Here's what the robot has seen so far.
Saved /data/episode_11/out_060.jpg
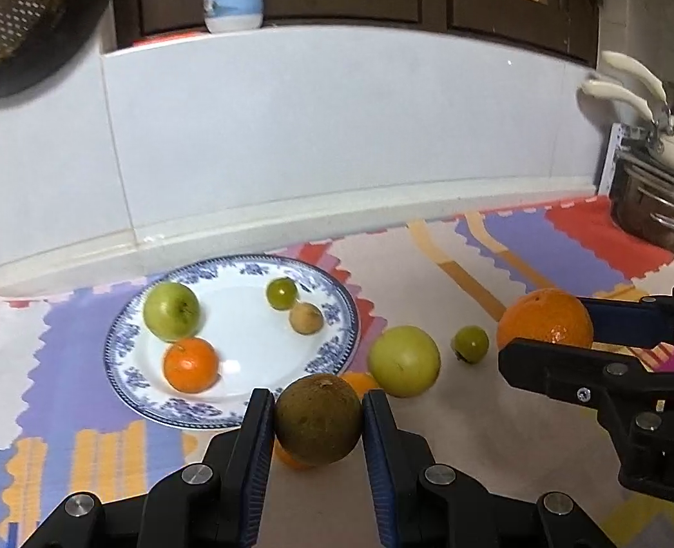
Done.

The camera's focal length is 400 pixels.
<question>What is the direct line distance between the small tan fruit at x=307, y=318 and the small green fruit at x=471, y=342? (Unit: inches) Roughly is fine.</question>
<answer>Estimated: 5 inches.</answer>
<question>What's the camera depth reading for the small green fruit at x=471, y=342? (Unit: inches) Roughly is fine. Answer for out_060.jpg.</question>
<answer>I'd say 12 inches.</answer>
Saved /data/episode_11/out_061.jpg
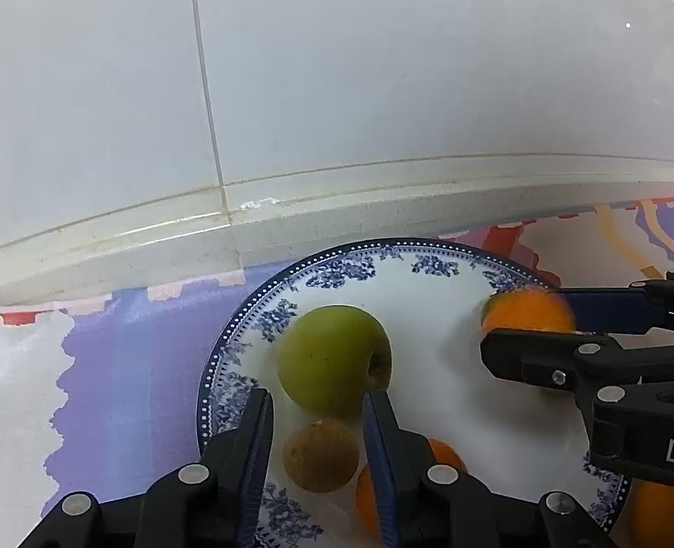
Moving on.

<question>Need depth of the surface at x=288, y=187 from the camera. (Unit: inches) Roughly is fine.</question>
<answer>Somewhere near 9 inches.</answer>
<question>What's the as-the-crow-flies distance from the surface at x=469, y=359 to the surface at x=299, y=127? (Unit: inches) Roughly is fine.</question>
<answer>Close to 6 inches.</answer>
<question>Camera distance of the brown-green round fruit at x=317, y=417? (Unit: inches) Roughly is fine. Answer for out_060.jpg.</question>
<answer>That's 4 inches.</answer>
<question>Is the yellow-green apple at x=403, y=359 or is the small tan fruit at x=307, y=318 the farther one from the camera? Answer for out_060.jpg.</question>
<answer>the small tan fruit</answer>
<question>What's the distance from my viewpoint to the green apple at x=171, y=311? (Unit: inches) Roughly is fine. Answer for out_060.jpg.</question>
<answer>Estimated at 12 inches.</answer>
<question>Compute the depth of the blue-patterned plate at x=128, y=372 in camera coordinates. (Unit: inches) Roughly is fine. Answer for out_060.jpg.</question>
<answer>About 11 inches from the camera.</answer>
